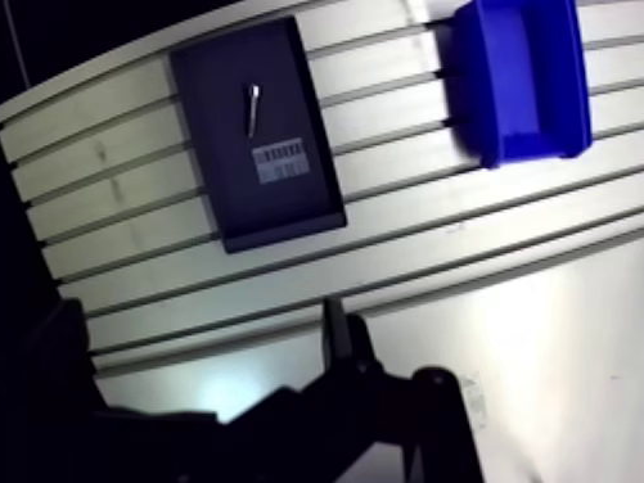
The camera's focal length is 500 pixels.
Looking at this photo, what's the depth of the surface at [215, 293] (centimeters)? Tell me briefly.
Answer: Estimated at 53.1 centimeters.
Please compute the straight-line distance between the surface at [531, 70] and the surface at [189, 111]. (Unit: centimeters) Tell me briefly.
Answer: 35.2 centimeters
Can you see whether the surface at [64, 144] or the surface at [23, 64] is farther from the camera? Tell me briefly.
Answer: The surface at [23, 64] is deeper.
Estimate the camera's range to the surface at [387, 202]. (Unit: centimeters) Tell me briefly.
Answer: Estimated at 50.4 centimeters.
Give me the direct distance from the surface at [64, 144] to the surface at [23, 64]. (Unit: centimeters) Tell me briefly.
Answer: Best guess: 122.8 centimeters.
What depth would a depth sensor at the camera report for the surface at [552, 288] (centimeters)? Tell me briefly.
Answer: Depth: 52.3 centimeters.
